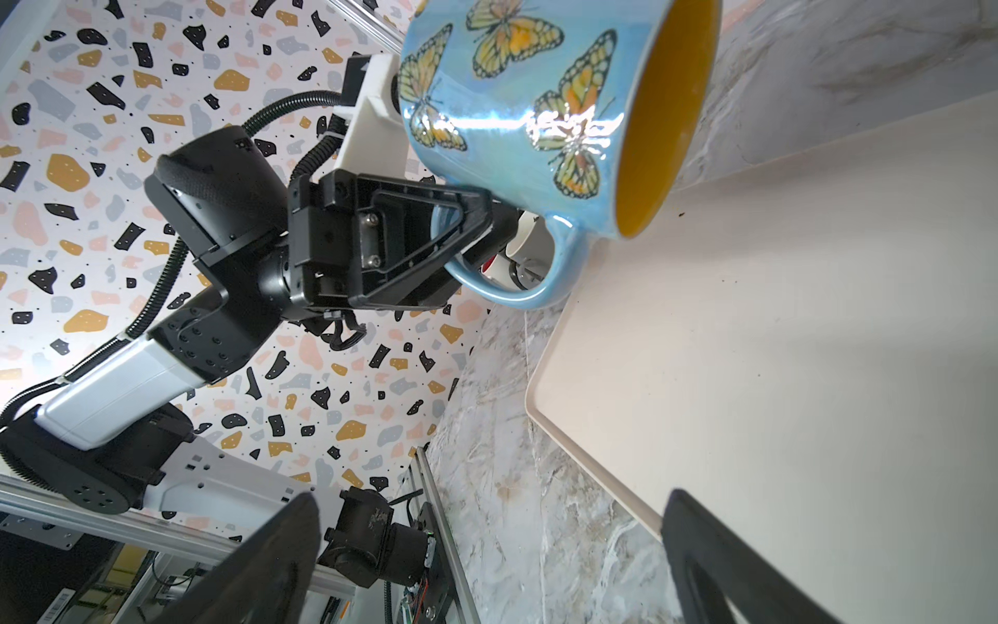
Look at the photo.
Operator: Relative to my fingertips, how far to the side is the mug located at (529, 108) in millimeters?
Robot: 12 mm right, more or less.
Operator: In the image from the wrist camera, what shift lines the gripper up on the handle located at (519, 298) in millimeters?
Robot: The offset is 11 mm right and 23 mm up.
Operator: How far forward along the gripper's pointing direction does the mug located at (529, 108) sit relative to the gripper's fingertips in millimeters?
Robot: I'd say 73 mm.
